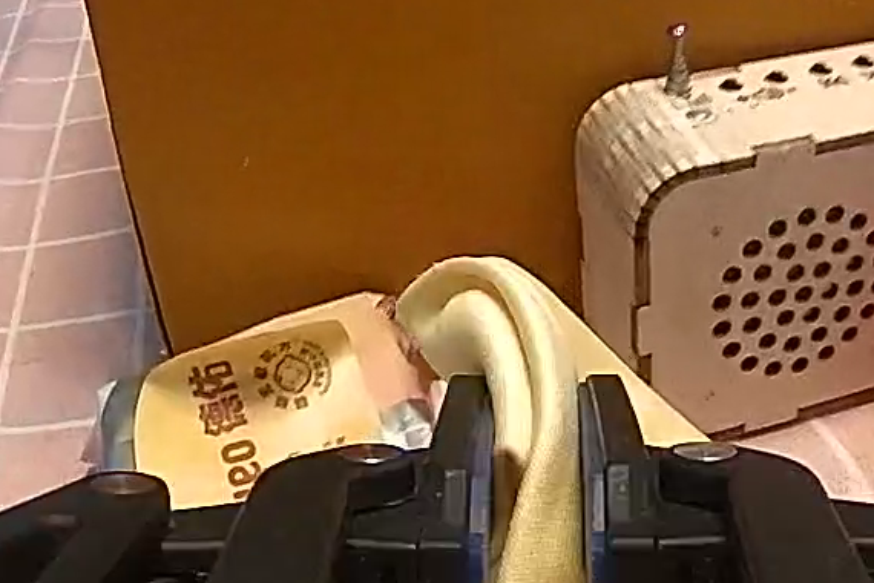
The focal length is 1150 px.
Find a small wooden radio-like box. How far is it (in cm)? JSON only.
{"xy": [785, 224], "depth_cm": 22.3}
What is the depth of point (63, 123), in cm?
41.1
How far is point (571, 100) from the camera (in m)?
0.245
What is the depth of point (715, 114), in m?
0.230
